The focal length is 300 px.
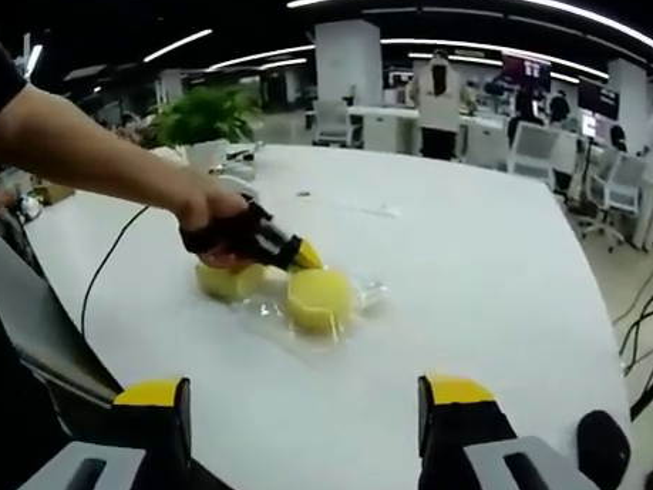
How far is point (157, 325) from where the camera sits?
1.148ft

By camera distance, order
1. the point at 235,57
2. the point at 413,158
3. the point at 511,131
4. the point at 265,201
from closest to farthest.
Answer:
the point at 265,201 → the point at 413,158 → the point at 511,131 → the point at 235,57

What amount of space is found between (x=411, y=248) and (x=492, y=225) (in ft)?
0.76

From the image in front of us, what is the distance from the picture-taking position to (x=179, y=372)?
0.939 ft

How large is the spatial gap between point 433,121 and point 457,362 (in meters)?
2.64

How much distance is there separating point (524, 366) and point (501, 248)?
0.28 m

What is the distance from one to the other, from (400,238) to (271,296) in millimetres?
265

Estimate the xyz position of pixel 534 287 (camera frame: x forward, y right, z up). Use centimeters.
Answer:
(39.3, 33.2, -6.4)

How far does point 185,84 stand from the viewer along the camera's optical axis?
453.0 cm

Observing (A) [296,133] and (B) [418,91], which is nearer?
(B) [418,91]

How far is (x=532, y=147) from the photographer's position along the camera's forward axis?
2.03 m

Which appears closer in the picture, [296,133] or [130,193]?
[130,193]

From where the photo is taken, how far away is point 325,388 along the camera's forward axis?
0.28 metres

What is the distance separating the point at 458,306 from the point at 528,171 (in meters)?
2.47

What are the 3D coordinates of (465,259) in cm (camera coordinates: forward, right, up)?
(47.3, 23.7, -2.4)

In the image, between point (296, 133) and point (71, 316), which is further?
point (296, 133)

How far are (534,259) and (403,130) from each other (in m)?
3.05

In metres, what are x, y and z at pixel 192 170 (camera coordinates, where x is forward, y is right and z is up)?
(0.311, -0.151, 0.086)

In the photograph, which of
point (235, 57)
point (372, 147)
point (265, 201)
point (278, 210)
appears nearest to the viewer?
point (278, 210)

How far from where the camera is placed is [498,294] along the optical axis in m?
0.39

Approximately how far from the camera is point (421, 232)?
55.9 cm

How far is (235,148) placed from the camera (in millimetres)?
1299

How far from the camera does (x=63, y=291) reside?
1.333 ft
